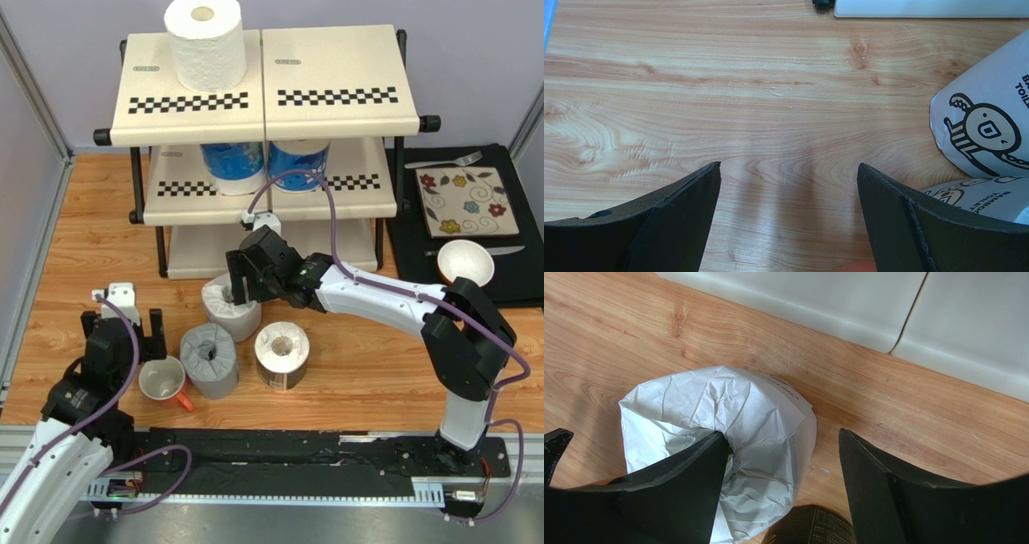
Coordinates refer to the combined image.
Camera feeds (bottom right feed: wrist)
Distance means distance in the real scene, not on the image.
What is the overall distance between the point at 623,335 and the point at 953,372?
32.4 cm

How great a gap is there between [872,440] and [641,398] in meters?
0.184

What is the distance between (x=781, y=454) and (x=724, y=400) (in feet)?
0.132

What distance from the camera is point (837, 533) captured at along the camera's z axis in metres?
0.216

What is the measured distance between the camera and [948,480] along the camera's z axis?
78 mm

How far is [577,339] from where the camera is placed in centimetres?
28.4

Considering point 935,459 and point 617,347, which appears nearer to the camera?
point 935,459

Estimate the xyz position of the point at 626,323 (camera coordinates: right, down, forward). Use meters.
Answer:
(-0.176, -0.093, 0.266)

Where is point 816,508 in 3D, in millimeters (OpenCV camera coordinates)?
(29, 98, 237)

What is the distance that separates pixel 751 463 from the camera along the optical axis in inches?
5.00

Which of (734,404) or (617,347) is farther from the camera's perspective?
(617,347)

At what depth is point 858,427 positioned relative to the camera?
0.224 meters

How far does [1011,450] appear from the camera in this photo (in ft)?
0.650

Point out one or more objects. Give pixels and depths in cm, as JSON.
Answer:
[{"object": "white-wrapped roll", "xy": [691, 402], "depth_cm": 12.8}]

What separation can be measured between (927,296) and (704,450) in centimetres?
18.1

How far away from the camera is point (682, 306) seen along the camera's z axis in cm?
24.8

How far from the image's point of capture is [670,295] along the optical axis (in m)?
0.249

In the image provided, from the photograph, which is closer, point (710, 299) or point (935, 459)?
point (935, 459)
